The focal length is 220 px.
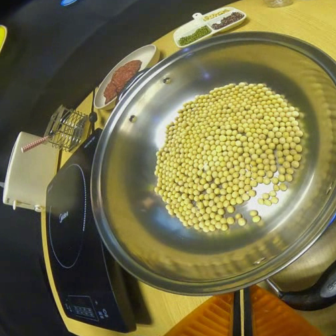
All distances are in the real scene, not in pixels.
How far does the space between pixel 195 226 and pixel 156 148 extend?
124 mm

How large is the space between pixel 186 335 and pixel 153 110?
0.864 ft

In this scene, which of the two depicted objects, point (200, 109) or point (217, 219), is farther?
point (200, 109)

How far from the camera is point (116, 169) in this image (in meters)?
0.26

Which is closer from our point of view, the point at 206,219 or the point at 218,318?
the point at 218,318

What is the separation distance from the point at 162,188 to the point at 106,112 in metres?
0.35

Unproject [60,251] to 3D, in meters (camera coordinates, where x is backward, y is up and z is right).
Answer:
(-0.338, -0.158, -0.214)

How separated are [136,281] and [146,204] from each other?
128 millimetres

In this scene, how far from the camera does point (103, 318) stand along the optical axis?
0.710 ft

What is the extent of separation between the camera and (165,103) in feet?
0.88

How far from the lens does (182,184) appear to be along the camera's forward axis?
22.3 cm

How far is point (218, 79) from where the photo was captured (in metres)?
0.24

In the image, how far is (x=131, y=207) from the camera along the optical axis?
0.774 feet

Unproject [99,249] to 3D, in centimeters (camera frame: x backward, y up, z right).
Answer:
(-25.0, -11.0, -9.6)

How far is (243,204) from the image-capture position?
0.574ft

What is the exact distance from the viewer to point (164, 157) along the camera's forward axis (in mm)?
256

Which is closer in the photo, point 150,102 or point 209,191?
point 209,191
